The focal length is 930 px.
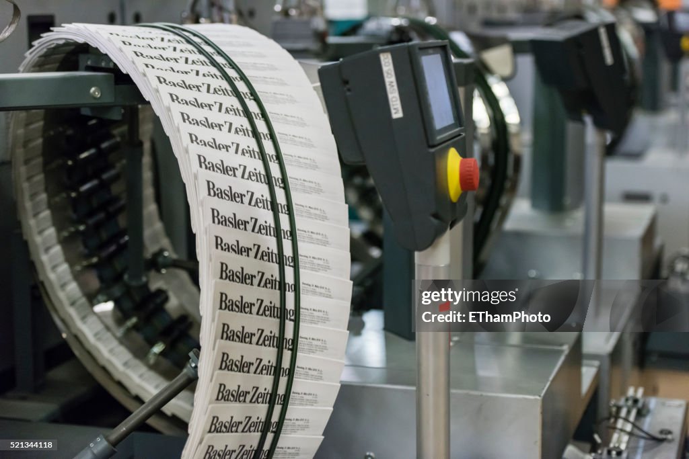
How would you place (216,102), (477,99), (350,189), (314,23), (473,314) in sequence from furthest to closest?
(350,189), (477,99), (314,23), (473,314), (216,102)

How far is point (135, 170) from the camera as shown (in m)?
1.83

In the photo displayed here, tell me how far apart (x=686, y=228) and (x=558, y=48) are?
1675 mm

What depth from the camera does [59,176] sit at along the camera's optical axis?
6.07 ft

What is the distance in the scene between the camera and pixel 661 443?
1723mm

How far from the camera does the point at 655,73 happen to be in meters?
4.92

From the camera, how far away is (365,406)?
5.20ft

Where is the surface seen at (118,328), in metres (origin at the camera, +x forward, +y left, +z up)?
(1.85, 0.45, -0.20)

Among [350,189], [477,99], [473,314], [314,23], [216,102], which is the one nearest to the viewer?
[216,102]

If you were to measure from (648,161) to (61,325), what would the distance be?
263 cm

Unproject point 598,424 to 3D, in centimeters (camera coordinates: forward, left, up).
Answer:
(184, -50, -39)

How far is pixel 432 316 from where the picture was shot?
120 cm

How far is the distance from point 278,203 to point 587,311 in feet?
3.21

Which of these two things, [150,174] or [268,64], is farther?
[150,174]

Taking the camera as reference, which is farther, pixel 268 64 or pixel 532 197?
pixel 532 197

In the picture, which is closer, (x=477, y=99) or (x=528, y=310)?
(x=528, y=310)

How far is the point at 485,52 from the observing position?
282 centimetres

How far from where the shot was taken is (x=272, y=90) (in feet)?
4.81

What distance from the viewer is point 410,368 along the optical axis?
1.66 m

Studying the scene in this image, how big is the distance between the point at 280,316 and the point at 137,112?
64 centimetres

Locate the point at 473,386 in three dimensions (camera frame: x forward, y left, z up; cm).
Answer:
(155, -22, -26)

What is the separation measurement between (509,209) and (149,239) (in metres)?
1.11

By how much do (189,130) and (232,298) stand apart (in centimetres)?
24
